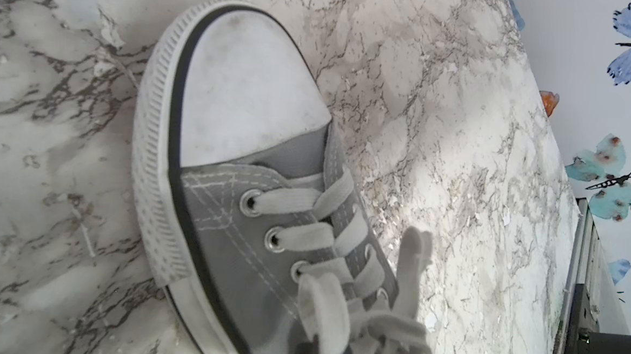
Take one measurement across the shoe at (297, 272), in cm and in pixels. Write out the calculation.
Physical span: about 7.4 cm
Edge pixels: (195, 343), (368, 224)
Span in the image = sqrt((368 - 195)^2 + (343 - 224)^2) = 210 px
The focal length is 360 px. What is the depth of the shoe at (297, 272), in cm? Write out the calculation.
Distance = focal length * physical span / span in the image = 360 * 7.4 / 210 = 12.7 cm
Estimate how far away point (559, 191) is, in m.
0.547
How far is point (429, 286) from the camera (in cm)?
25.6
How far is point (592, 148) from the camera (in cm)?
61.1
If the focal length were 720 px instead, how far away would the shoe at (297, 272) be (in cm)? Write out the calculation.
Distance = focal length * physical span / span in the image = 720 * 7.4 / 210 = 25.4 cm
